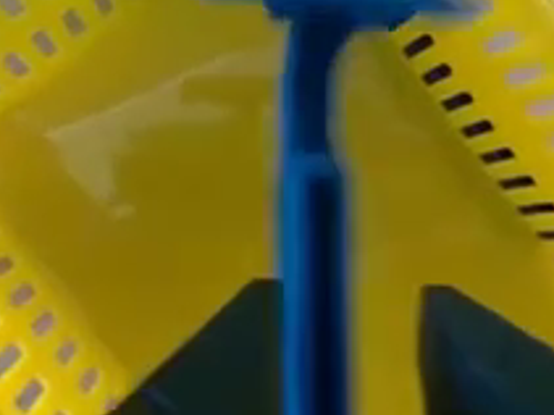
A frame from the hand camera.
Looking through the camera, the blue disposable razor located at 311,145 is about 11 cm away.
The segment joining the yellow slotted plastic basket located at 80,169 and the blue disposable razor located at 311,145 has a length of 9 cm.
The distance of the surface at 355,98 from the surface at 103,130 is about 6 cm.
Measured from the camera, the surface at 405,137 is 19 cm away.
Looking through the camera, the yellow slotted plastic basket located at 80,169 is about 19 cm away.
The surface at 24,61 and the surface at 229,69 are 4 cm apart.
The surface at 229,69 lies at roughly 19 cm from the camera.
